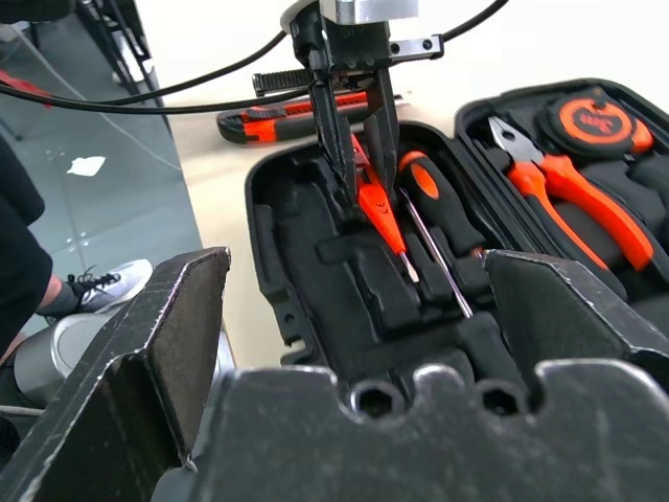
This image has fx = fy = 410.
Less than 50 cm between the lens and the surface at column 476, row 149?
Yep
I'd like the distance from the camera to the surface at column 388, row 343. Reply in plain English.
It's about 21.5 cm away.
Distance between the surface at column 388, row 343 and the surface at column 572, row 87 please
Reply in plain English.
Best guess: 23.8 cm.
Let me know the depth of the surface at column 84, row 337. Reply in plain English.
Close to 37.1 cm.
